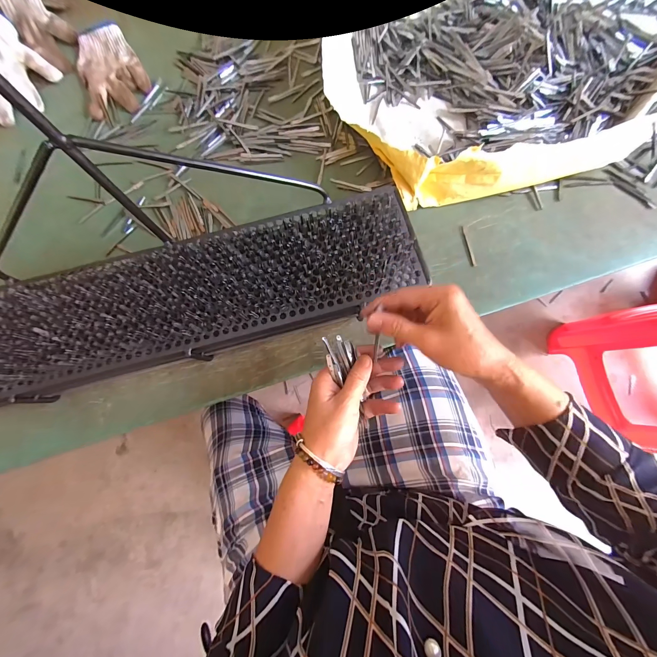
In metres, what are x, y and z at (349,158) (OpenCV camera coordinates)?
(0.034, -0.275, 0.473)

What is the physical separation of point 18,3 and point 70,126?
23.1 centimetres

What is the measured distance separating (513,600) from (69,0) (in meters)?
1.10

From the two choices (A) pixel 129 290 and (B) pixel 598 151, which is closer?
(A) pixel 129 290

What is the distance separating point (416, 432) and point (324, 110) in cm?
53.2

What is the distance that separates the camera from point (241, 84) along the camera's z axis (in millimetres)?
508

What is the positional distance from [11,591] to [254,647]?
126.4 cm

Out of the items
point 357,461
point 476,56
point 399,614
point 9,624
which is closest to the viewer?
point 399,614

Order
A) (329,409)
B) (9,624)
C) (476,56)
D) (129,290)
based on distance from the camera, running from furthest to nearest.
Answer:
1. (9,624)
2. (476,56)
3. (129,290)
4. (329,409)

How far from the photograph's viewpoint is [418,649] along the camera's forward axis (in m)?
0.19

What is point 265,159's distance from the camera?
0.48 metres

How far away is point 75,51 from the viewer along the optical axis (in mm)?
546

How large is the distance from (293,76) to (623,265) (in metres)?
0.60

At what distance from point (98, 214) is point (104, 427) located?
0.32 metres

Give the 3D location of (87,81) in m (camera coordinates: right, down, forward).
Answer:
(-0.429, -0.439, 0.520)

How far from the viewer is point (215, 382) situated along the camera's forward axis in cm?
40.9

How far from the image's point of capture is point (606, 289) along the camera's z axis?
1.04m

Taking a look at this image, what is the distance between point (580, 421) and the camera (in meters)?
0.25

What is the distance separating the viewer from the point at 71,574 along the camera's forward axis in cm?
93.1

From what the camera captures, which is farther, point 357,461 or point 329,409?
point 357,461

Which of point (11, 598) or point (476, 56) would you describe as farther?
point (11, 598)

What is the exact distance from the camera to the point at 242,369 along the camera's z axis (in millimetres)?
405

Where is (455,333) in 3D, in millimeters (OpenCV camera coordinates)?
(111, 4, 255)
